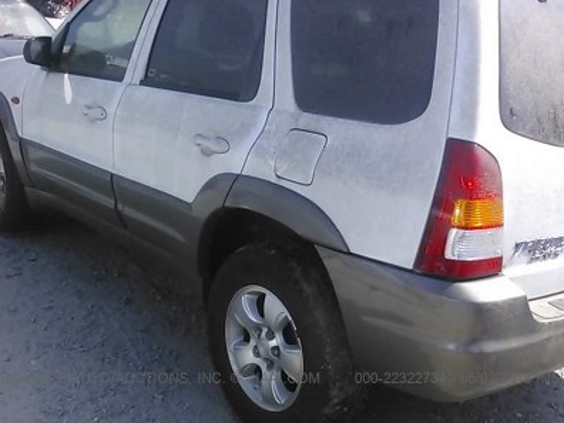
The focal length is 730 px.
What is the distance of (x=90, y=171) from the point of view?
3.96 m

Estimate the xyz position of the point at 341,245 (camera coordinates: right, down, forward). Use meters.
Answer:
(0.20, 0.12, 2.51)

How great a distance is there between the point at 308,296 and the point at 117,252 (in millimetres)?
2518

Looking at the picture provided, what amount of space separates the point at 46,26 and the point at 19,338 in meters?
6.09

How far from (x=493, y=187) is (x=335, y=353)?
2.76ft

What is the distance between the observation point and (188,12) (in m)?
3.45

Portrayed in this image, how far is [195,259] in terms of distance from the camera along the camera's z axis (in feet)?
10.7

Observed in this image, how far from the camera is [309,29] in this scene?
2.78 m

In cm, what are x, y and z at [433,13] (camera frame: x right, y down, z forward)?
(49, -65, 235)

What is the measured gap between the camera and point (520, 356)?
7.70 ft

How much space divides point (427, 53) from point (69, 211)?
266cm

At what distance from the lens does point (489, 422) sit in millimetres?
3168

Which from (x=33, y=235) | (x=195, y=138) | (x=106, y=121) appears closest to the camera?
(x=195, y=138)

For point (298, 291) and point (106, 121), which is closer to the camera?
point (298, 291)

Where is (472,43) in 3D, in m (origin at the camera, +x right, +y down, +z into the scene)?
(0.60, -0.53, 2.28)

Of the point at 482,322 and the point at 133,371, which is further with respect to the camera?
the point at 133,371

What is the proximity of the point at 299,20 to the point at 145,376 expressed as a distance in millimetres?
1782

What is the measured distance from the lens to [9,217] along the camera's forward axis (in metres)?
4.94

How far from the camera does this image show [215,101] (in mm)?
3120

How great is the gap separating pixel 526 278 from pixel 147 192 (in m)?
1.85

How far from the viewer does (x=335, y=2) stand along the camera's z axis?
2.70m

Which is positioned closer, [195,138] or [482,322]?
[482,322]

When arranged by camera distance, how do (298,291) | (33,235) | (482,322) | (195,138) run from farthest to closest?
(33,235)
(195,138)
(298,291)
(482,322)
